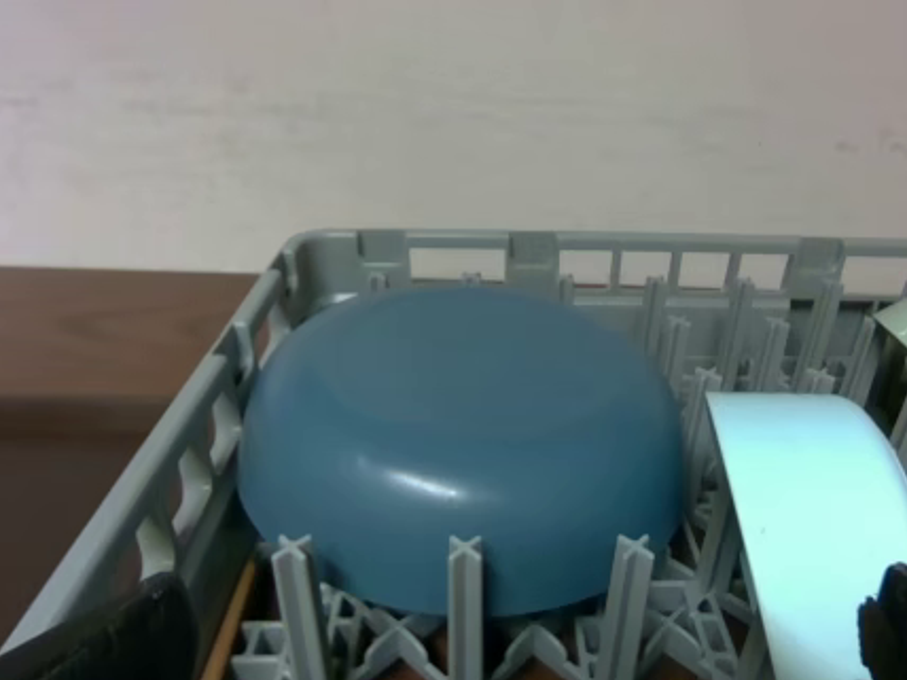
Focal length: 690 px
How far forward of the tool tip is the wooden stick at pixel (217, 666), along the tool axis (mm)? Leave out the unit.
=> 113
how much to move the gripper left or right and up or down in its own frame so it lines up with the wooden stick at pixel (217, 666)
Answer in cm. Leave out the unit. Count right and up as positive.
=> (-11.2, -13.1)
